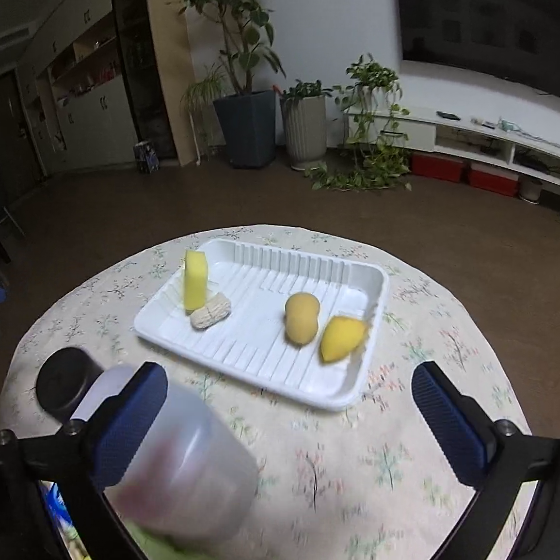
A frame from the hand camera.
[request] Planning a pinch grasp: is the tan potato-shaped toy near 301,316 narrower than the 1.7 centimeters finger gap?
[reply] no
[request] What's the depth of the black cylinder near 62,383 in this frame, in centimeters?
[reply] 17.5 centimeters
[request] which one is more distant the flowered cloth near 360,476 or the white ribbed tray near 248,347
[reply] the white ribbed tray
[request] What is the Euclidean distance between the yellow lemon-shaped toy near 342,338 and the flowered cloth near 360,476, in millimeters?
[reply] 135 millimeters
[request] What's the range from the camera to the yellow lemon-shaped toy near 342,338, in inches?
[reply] 11.3 inches
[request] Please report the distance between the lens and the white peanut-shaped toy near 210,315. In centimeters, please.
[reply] 35.0 centimeters
